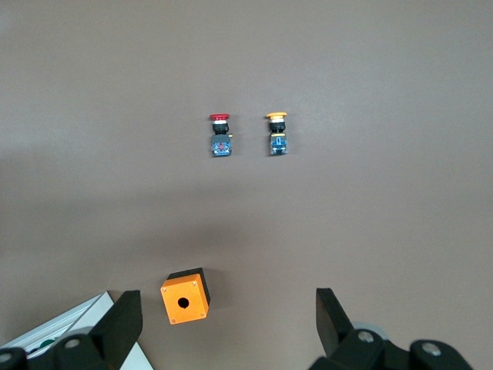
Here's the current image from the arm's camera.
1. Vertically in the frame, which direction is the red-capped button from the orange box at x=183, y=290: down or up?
up
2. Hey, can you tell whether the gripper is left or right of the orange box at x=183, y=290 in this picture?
right
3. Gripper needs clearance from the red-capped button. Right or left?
right
